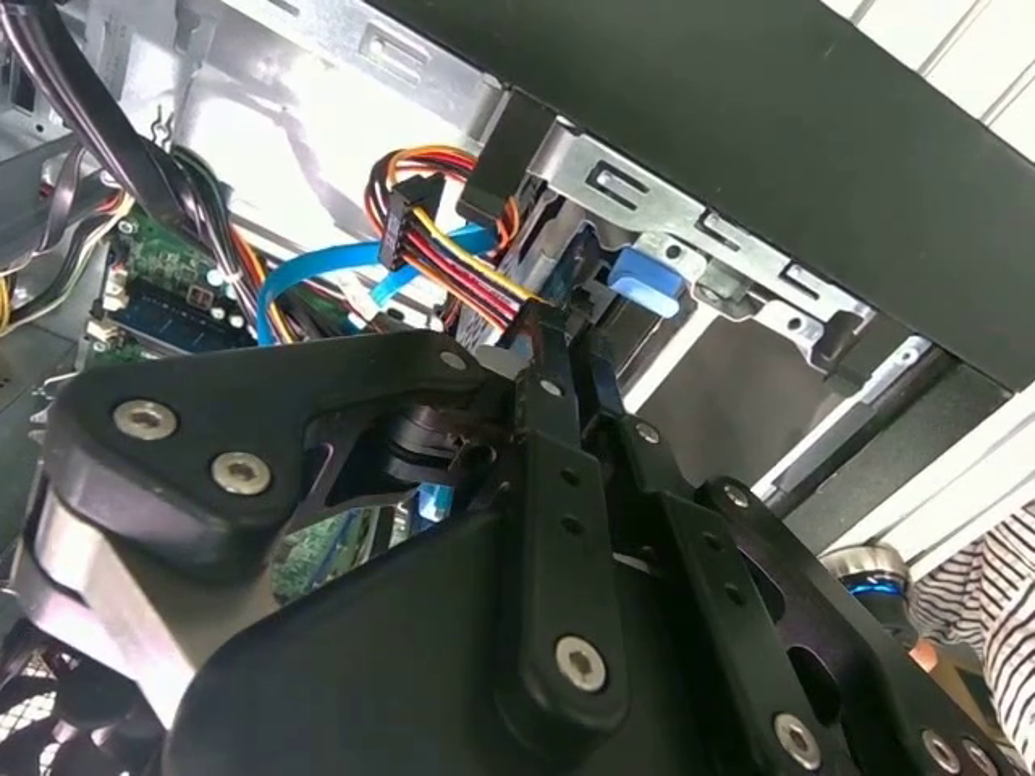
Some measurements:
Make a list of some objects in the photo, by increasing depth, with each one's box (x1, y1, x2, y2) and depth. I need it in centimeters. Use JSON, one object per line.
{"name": "blue plastic latch", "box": [608, 247, 684, 318], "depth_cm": 14.1}
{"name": "black cable bundle", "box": [0, 0, 184, 231], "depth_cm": 14.5}
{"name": "black power connector", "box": [378, 173, 445, 272], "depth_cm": 15.3}
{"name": "multicolored power cable", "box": [364, 146, 534, 330], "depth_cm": 15.4}
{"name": "green circuit board", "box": [121, 212, 215, 294], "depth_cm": 29.7}
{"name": "black cable bundle", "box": [10, 215, 108, 327], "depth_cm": 29.9}
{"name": "green circuit board", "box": [87, 338, 155, 369], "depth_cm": 32.3}
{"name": "green circuit board", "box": [273, 509, 375, 601], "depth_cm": 41.4}

